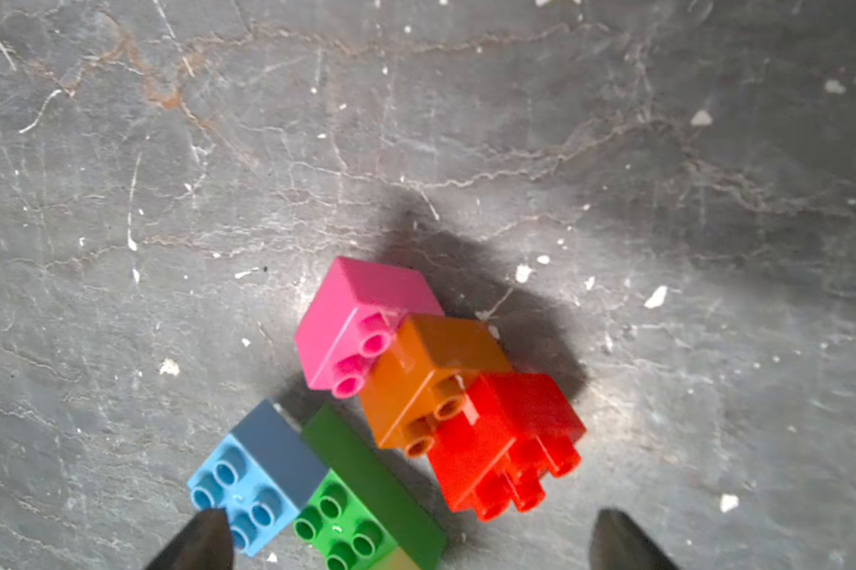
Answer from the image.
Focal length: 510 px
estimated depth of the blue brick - 159 mm
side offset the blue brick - left 50 mm
